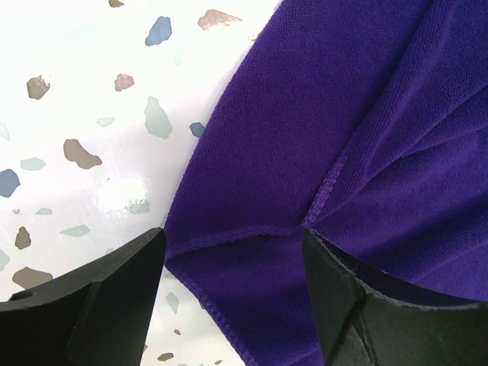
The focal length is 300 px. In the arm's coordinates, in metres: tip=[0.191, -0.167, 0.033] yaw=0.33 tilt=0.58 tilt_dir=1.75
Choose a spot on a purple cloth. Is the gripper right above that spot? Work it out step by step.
Purple cloth: pixel (346, 131)
Spot straight below the gripper: (230, 221)
Error right in the picture ≈ 0.063 m
Error up in the picture ≈ 0.049 m
Picture right, in the arm's axes = (cos(yaw), sin(yaw)) = (cos(0.33), sin(0.33)) = (0.946, 0.324)
Picture up, in the arm's axes = (-sin(yaw), cos(yaw)) = (-0.324, 0.946)
Move = error right × picture right + error up × picture up = 0.063 × (0.946, 0.324) + 0.049 × (-0.324, 0.946) = (0.044, 0.067) m
New position = tip + move = (0.191, -0.167) + (0.044, 0.067) = (0.235, -0.100) m
Distance to move = √(0.044² + 0.067²) = 0.080 m
Lined up (within 0.02 m)? 0.080 ≥ 0.02, so no
